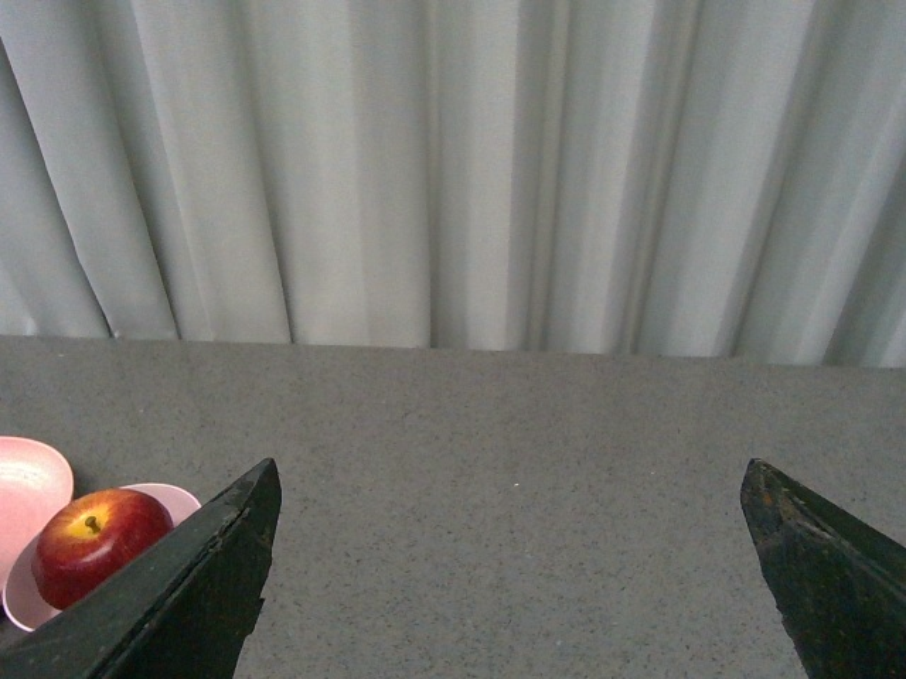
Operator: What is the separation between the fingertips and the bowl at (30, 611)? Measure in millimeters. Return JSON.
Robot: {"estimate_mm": 407}
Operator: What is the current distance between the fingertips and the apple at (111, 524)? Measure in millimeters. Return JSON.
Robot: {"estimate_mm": 350}
